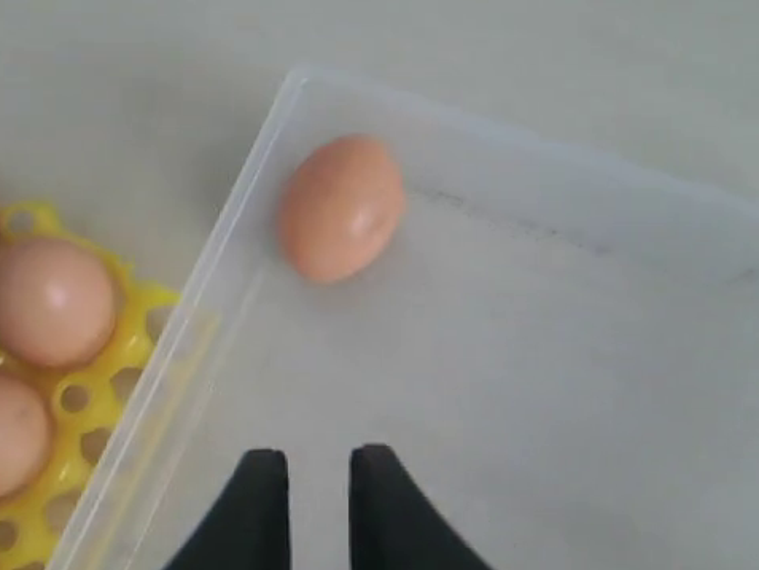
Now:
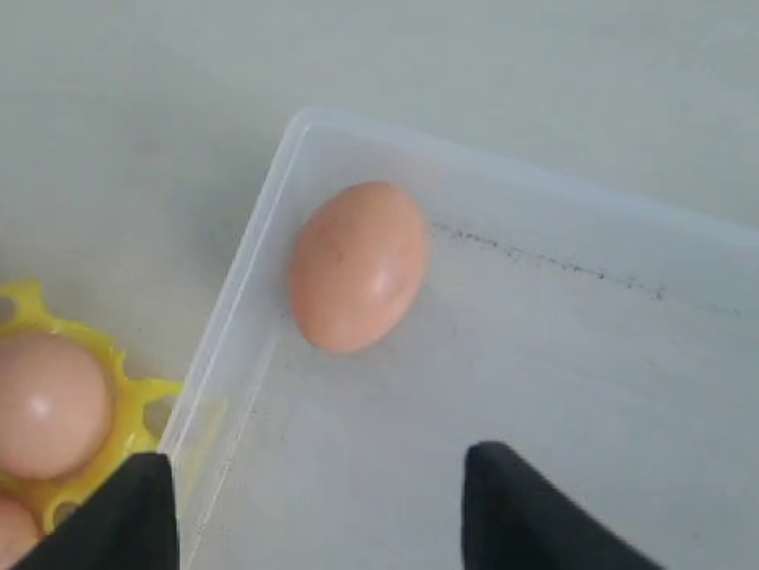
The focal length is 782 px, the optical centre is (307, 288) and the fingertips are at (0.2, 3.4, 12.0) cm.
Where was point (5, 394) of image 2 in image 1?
[26, 283]
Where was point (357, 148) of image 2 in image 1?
[345, 104]
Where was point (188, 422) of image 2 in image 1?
[178, 338]
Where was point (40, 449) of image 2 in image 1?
[53, 339]
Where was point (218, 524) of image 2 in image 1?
[203, 430]
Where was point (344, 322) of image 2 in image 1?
[326, 255]
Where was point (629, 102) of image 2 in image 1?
[581, 89]
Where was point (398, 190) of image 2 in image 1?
[379, 144]
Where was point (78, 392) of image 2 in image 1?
[89, 293]
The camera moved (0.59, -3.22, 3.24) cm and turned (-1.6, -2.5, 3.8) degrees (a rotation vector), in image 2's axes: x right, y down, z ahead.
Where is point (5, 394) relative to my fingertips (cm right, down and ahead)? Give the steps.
Match in image 1: (26, 283)
Lens distortion: small
Without the rotation = (26, 283) rotated by (1.6, 2.5, -3.8) degrees = (63, 279)
Parallax in y = 279 - 394 = -115 px
Pixels from centre = 279 - 288 = -9 px
Depth = (focal length * move down - pixels from centre * move ahead) / parallax = (782 * (-3.22) - (-9) * 3.24) / (-115) = (-2518.04 - (-29.16)) / (-115) = -2488.88 / (-115) = 21.6 cm
Right of the camera = (x - centre x) * depth / focal length = (5 - 307) * 21.6 / 782 = -8.3 cm
Down from the camera = (y - centre y) * depth / focal length = (394 - 288) * 21.6 / 782 = 2.9 cm
From the fingertips = (right, down, depth) - fingertips = (-8.3, 2.9, 21.6) - (0.2, 3.4, 12.0) = (-8.5, -0.5, 9.6) cm
Between the fingers? no
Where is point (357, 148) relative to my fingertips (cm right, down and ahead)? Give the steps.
Match in image 1: (345, 104)
Lens distortion: small
Without the rotation = (345, 104) rotated by (1.6, 2.5, -3.8) degrees = (367, 77)
Parallax in y = 77 - 148 = -71 px
Pixels from centre = 77 - 288 = -211 px
Depth = (focal length * move down - pixels from centre * move ahead) / parallax = (782 * (-3.22) - (-211) * 3.24) / (-71) = (-2518.04 - (-683.64)) / (-71) = -1834.4 / (-71) = 25.8 cm
Right of the camera = (x - centre x) * depth / focal length = (357 - 307) * 25.8 / 782 = 1.6 cm
Down from the camera = (y - centre y) * depth / focal length = (148 - 288) * 25.8 / 782 = -4.6 cm
From the fingertips = (right, down, depth) - fingertips = (1.6, -4.6, 25.8) - (0.2, 3.4, 12.0) = (1.4, -8.0, 13.8) cm
Between the fingers? no
